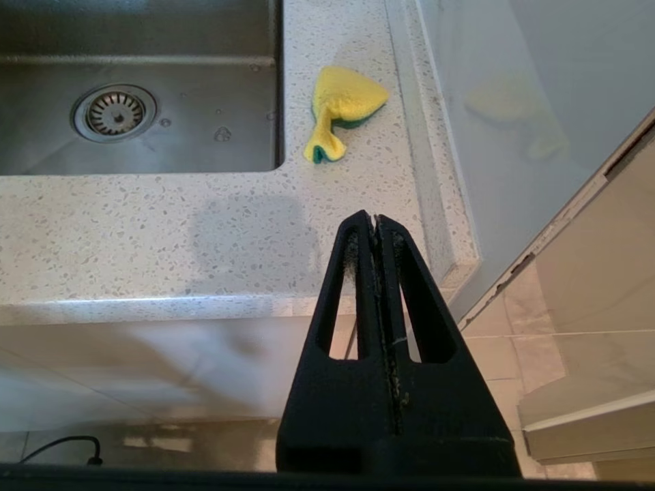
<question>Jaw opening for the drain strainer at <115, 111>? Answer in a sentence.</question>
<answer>To grasp the drain strainer at <115, 111>, the gripper must open about 12 centimeters.</answer>
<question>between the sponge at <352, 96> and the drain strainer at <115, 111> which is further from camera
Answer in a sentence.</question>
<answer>Out of the sponge at <352, 96> and the drain strainer at <115, 111>, the one further from the camera is the drain strainer.</answer>
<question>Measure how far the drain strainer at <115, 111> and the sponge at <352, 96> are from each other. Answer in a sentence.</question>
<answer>The 3D distance between the drain strainer at <115, 111> and the sponge at <352, 96> comes to 44 centimeters.</answer>
